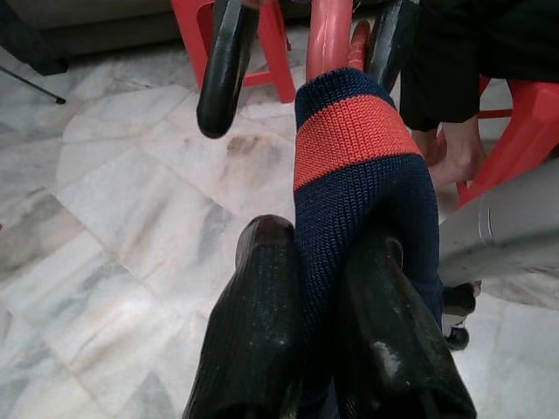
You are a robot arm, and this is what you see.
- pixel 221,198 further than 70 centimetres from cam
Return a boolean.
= True
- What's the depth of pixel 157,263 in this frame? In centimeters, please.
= 101.5
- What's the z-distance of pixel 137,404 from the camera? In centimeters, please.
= 84.0
